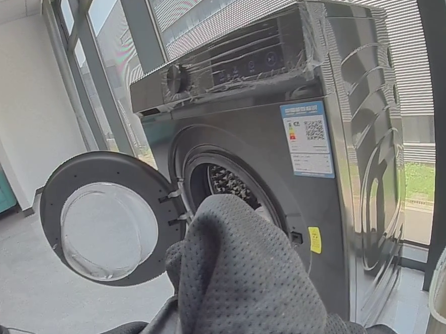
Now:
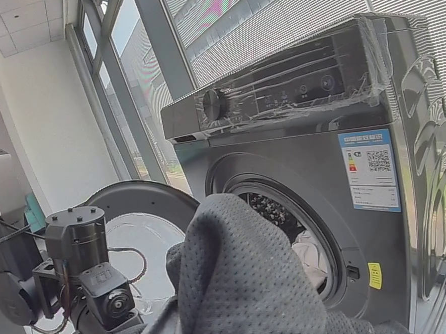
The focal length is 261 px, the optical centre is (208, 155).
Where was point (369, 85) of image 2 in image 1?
[305, 61]
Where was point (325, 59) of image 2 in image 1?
[270, 38]
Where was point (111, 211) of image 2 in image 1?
[77, 180]
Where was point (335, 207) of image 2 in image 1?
[279, 175]
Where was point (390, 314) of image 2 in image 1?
[332, 279]
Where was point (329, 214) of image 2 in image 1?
[275, 181]
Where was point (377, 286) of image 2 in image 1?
[317, 250]
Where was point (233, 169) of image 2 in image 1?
[193, 140]
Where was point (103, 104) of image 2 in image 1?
[77, 82]
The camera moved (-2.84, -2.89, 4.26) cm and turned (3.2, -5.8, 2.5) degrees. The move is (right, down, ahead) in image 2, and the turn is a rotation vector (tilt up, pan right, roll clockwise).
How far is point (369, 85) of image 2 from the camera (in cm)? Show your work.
Match in image 1: (305, 61)
Lens distortion: too large to triangulate
Depth: about 24.2 cm
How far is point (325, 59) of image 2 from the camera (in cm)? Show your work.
Match in image 1: (270, 38)
Lens distortion: too large to triangulate
Depth: about 27.7 cm
